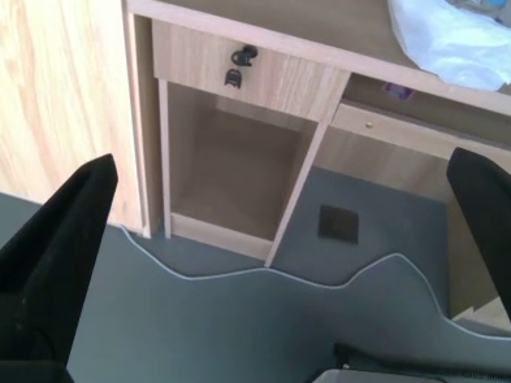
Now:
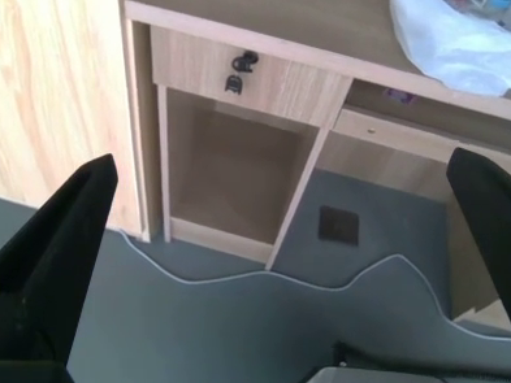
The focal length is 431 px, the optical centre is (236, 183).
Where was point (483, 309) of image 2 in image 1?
[480, 308]
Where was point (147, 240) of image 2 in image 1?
[148, 236]
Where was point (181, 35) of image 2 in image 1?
[182, 29]
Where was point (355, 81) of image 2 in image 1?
[353, 75]
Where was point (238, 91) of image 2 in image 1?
[238, 85]
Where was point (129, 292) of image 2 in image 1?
[129, 287]
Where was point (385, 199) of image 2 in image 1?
[385, 198]
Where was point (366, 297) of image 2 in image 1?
[365, 296]
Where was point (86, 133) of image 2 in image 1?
[88, 127]
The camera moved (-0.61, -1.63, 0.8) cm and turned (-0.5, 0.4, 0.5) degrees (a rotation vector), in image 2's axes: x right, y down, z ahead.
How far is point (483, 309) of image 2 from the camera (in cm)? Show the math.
Same point in image 1: (480, 308)
Lens distortion: small
Corrected for the turn = (480, 308) rotated by (0.5, -0.4, -0.5) degrees = (477, 301)
Parallax in y = 301 − 309 = -8 px, too small to triangulate
Depth by eye ≈ 99.3 cm
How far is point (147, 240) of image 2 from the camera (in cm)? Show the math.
Same point in image 1: (148, 236)
Lens distortion: small
Corrected for the turn = (148, 236) rotated by (0.5, -0.4, -0.5) degrees = (145, 233)
Parallax in y = 233 − 240 = -7 px, too small to triangulate
Depth by eye ≈ 110.2 cm
